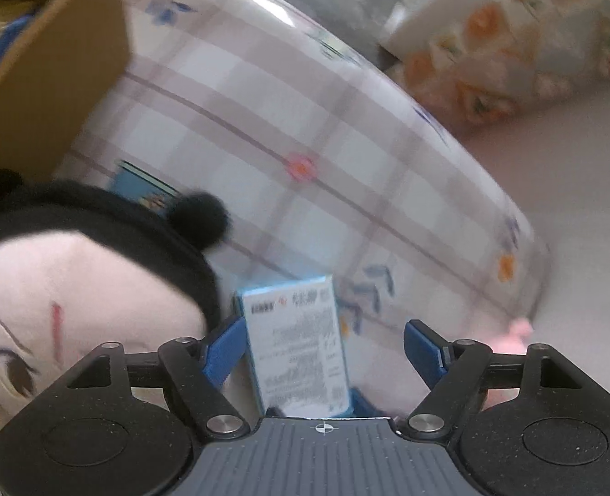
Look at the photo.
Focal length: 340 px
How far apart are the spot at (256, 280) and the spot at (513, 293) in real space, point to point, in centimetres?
about 28.0 cm
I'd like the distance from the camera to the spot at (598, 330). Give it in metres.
about 0.260 m
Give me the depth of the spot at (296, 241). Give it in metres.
about 0.245 m
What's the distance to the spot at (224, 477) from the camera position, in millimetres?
about 45 mm
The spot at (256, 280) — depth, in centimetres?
about 23.5 cm
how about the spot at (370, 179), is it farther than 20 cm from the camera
yes
